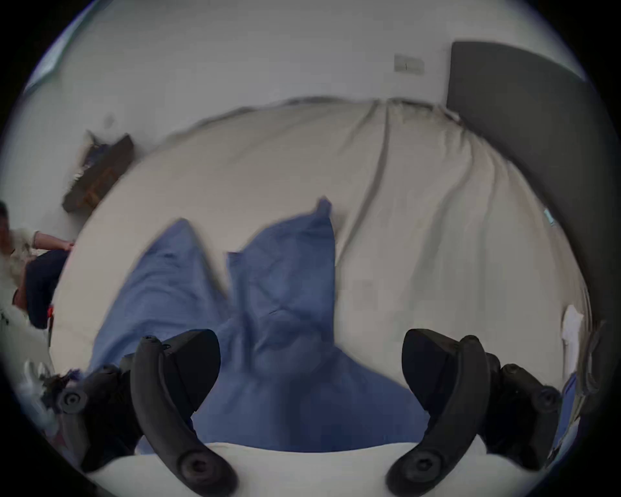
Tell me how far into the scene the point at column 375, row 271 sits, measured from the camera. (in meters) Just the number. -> 0.20
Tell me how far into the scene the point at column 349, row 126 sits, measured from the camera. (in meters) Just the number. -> 0.47
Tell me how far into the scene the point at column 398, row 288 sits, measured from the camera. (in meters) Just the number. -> 0.18
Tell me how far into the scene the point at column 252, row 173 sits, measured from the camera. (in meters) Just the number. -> 0.36
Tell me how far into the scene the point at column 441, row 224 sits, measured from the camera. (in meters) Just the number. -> 0.22
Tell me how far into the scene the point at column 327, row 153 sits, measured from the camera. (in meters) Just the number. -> 0.37
